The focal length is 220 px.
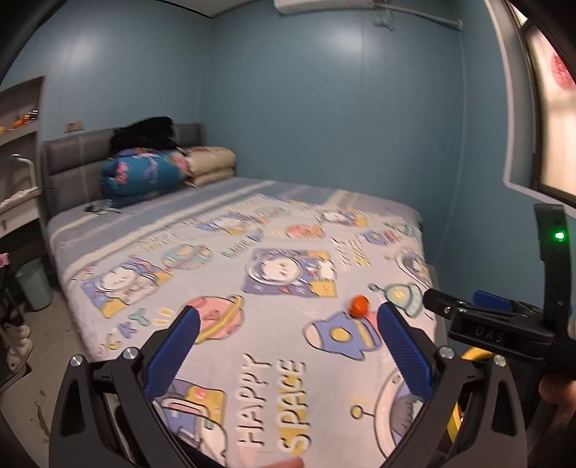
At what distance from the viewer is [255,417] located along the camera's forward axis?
0.257 meters

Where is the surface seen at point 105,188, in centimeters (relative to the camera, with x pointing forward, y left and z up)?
(125.4, 143.7, 44.2)

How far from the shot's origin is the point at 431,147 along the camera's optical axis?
4.313ft

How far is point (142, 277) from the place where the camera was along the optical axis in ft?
1.837

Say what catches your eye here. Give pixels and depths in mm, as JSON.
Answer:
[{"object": "bed", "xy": [252, 230], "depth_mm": 910}]

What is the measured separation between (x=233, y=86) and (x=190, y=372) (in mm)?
2463

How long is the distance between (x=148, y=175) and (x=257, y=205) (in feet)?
2.637

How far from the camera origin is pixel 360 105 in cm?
144.9

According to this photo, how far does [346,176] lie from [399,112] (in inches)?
28.33

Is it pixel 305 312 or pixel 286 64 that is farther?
pixel 286 64

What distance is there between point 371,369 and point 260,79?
91.45 inches

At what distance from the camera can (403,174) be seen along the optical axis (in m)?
1.512

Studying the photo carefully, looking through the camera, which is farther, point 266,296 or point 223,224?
point 223,224

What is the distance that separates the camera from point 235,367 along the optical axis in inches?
13.57

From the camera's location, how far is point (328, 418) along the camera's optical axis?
10.21 inches

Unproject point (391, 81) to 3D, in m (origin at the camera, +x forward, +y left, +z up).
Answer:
(1.246, -0.807, 1.282)

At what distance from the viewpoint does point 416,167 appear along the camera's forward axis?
1.441m
